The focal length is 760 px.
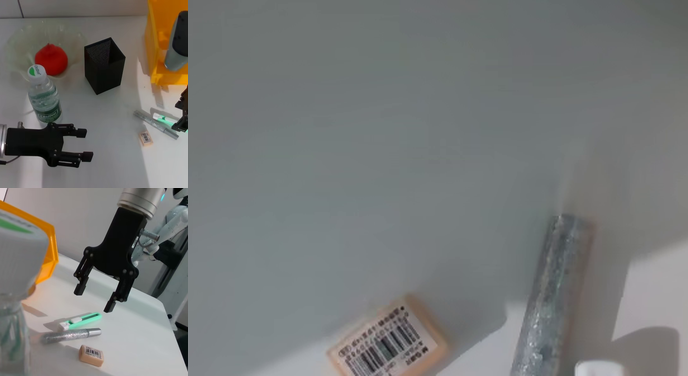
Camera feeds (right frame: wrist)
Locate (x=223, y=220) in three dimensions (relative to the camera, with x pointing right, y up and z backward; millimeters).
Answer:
(-69, -10, -247)

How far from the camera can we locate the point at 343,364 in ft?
0.740

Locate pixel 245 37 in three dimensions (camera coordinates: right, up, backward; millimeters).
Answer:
(-65, 51, -259)

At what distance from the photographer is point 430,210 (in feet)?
0.806

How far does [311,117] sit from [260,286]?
0.188ft

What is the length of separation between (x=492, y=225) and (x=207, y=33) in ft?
0.381

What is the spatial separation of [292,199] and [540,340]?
9.0 centimetres

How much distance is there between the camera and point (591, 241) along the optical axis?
0.240 meters

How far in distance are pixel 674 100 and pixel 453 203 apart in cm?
7.8

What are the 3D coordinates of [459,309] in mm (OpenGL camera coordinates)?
(7, -38, -239)

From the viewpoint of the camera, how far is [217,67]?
257mm

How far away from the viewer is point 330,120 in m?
0.252

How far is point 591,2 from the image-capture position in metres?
0.258

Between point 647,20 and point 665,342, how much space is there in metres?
0.103

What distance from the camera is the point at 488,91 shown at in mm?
253

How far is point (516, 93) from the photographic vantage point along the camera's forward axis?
252 mm

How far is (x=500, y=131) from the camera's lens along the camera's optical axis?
0.250 m

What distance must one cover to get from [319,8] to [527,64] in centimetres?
7.3
